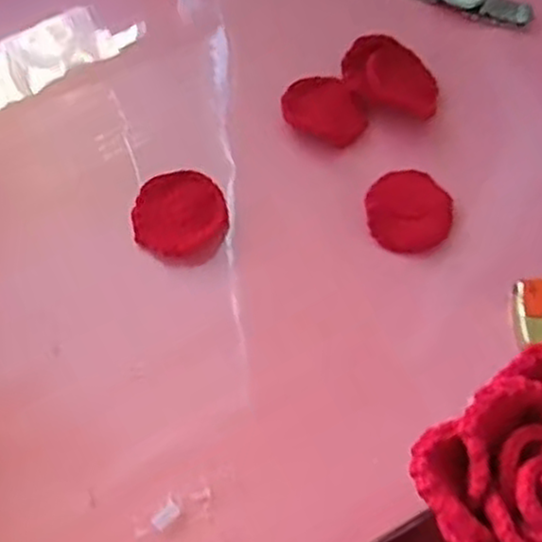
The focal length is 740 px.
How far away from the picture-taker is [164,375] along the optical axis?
3.056ft

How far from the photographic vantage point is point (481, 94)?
0.875 meters

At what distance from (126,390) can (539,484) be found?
2.410 feet

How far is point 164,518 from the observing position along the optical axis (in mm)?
344

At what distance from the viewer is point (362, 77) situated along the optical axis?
0.428 meters

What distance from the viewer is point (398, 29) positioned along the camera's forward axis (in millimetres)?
879

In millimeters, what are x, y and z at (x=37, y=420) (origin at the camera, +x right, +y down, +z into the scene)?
(-265, 172, 836)

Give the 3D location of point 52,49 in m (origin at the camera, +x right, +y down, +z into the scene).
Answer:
(-0.164, -0.165, 0.579)

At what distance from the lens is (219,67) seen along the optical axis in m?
0.970

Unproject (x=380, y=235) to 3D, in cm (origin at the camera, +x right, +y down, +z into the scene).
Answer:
(6.0, -1.8, 40.6)

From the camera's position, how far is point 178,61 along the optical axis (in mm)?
948

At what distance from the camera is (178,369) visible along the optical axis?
37.14 inches

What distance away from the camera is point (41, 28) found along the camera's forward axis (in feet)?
1.909
